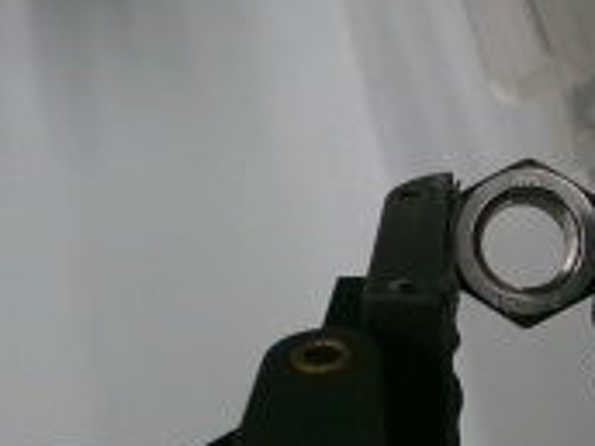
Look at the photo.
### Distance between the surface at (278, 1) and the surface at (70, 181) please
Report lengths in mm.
104

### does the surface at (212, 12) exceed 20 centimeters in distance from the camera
yes

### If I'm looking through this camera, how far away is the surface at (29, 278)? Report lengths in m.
0.297

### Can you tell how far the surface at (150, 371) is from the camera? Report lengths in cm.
27.2

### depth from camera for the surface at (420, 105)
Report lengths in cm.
26.5

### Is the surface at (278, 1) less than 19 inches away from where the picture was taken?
yes

